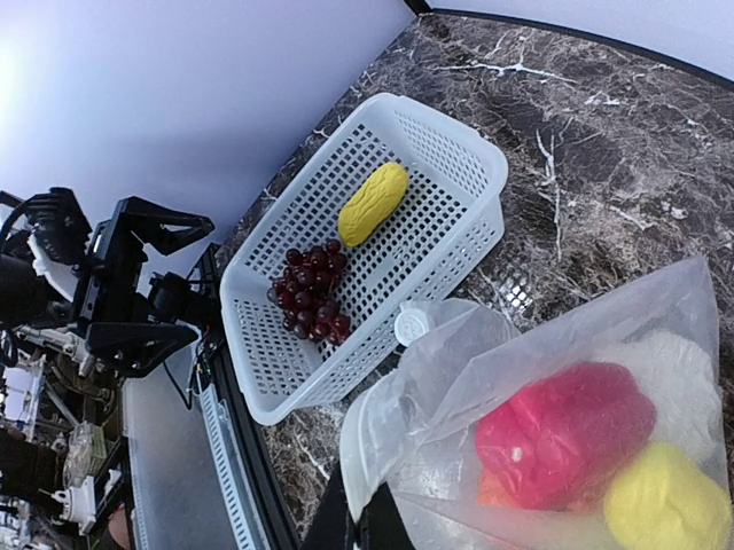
(1) How far does the lumpy yellow fruit at pixel (379,197) extend at its longest?
Solution: 11.5 centimeters
(2) Tell me the width of the lumpy yellow fruit at pixel (379,197) in the real world.
Solution: 4.8 centimeters
(3) How far into the scene is the lumpy yellow fruit at pixel (379,197), counting from the camera?
Solution: 46.9 centimeters
